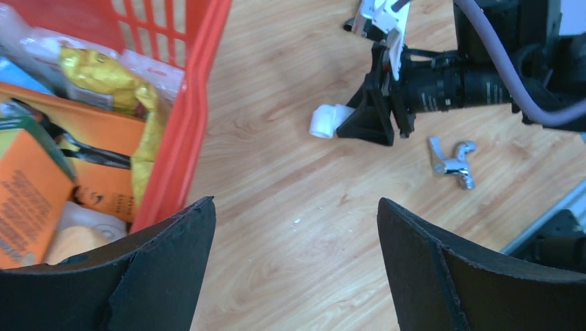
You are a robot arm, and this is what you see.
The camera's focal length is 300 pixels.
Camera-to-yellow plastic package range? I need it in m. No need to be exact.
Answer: In camera coordinates, the yellow plastic package has a depth of 0.23 m.
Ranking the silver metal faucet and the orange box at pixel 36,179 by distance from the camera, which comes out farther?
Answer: For the silver metal faucet versus the orange box at pixel 36,179, the deeper object is the silver metal faucet.
